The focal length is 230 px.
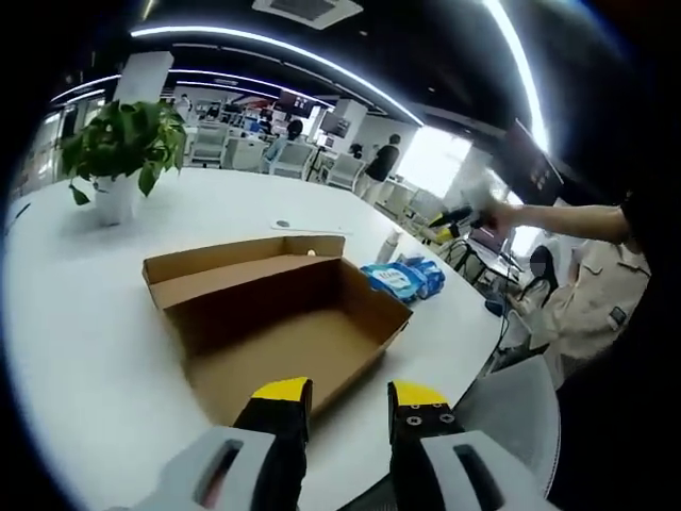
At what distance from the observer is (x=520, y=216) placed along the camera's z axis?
391 millimetres

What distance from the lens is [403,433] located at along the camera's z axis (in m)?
0.065

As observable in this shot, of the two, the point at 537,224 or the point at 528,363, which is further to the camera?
the point at 537,224

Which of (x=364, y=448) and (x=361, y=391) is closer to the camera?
(x=364, y=448)

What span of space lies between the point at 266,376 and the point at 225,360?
56mm

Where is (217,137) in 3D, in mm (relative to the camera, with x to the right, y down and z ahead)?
(-1746, -1835, 2137)

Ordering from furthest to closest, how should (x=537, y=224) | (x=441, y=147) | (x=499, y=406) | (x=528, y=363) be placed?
(x=441, y=147) → (x=537, y=224) → (x=528, y=363) → (x=499, y=406)

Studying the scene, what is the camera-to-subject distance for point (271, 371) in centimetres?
25.3

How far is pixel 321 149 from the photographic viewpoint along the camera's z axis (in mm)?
3288

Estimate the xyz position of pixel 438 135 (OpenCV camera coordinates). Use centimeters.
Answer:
(196.6, -314.7, 397.2)

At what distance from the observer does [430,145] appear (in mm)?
4161

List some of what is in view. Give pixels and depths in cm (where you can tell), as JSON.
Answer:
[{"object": "white table", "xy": [85, 319]}, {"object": "shoe box", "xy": [279, 319], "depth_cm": 32.7}]

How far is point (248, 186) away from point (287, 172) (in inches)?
75.77

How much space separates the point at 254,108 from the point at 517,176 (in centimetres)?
637.3

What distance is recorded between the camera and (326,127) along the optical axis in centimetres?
294.9

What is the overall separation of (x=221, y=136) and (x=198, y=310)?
3120mm

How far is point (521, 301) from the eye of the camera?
132.8 cm

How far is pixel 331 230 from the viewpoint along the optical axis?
27.51 inches
